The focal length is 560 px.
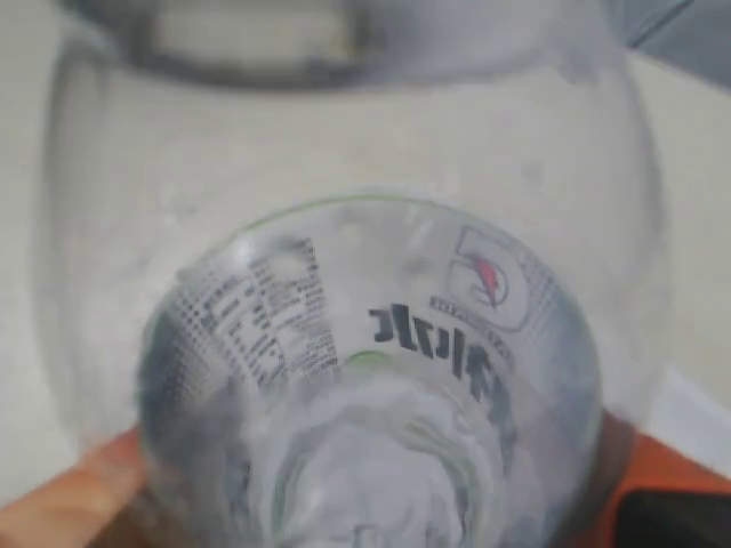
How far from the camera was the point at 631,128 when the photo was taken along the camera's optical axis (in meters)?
0.362

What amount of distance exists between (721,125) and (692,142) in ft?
0.079

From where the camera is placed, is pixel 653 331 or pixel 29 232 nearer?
pixel 653 331

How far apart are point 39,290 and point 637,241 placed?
352mm

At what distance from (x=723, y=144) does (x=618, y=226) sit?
9.5cm

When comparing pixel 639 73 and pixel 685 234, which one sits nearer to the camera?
pixel 685 234

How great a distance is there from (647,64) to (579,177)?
0.390 feet

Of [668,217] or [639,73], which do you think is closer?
[668,217]

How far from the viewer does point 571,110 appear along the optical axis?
37.3cm

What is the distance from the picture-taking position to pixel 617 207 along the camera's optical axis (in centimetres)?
32.9

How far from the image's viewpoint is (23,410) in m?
0.303

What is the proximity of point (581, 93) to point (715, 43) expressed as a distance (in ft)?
0.395

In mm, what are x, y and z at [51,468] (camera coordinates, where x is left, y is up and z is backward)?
(156, -108, -283)

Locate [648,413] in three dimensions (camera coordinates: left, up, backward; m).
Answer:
(-0.133, -0.076, -0.266)

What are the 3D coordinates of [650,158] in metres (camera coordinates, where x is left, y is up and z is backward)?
(-0.176, 0.058, -0.348)

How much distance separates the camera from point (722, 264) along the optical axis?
1.002 feet

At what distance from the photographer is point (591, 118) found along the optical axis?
1.208 ft

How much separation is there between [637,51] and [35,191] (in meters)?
0.436

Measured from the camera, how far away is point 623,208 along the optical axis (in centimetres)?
32.8

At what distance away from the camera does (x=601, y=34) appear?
41.5cm

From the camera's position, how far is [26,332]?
0.330m
